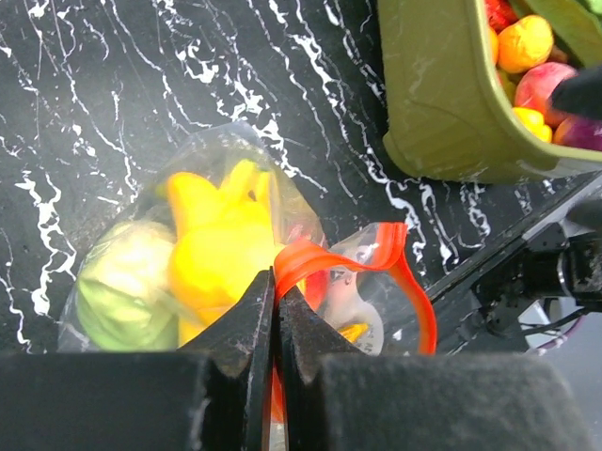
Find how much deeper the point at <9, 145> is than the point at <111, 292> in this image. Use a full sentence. The front-to-back separation from the point at <111, 292> back to the point at <9, 145> is 6.9cm.
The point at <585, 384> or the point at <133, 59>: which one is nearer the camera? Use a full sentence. For the point at <585, 384> versus the point at <133, 59>, closer to the camera is the point at <133, 59>.
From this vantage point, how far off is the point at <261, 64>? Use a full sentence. Looking through the camera, the point at <261, 64> is about 42.9cm away.
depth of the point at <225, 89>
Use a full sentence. The range from the camera to the point at <225, 89> is 40.6cm.
